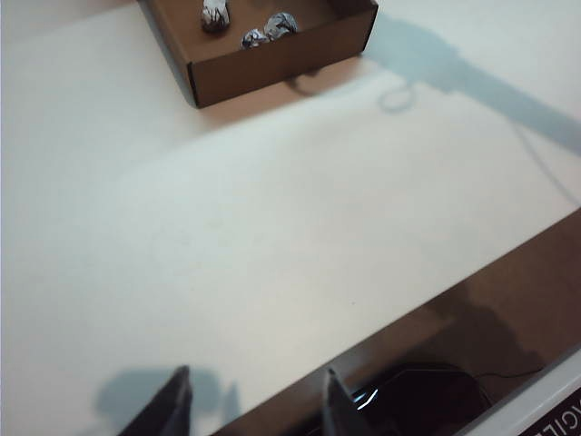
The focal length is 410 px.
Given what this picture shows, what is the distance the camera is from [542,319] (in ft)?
3.675

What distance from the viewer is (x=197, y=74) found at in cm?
38.5

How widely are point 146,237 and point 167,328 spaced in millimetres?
84

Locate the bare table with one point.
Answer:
(272, 228)

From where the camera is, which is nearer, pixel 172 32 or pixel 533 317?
pixel 172 32

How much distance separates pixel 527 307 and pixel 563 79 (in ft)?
2.659

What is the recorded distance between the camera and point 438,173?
430 mm

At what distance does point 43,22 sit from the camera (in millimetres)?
452

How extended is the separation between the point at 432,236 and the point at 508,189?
10.5 centimetres

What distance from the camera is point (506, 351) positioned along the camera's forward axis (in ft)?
3.527

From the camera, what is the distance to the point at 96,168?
15.45 inches

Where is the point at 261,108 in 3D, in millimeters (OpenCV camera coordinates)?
(-39, -118, 438)

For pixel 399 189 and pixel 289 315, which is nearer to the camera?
pixel 289 315

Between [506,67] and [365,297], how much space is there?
1.112 feet

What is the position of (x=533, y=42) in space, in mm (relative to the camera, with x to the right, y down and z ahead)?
(294, -221, 517)

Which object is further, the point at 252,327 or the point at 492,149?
the point at 492,149

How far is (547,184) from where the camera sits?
437 millimetres

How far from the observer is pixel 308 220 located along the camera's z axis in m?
0.394
